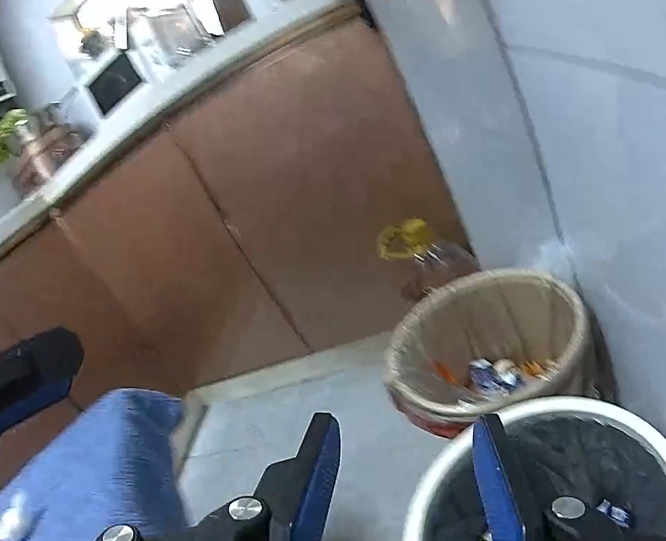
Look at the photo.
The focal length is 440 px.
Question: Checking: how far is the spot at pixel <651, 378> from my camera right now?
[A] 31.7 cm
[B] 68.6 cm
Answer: [A]

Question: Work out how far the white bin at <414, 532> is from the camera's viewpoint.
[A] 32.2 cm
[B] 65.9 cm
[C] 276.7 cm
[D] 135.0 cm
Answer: [A]

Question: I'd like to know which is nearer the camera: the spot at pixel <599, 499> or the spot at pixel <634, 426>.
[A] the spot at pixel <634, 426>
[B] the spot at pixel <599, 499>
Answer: [A]

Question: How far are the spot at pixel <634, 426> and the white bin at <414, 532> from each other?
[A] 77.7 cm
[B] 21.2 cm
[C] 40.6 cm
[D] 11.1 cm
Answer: [B]

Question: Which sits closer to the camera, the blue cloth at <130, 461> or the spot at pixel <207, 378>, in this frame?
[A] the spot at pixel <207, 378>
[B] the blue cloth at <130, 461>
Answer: [B]

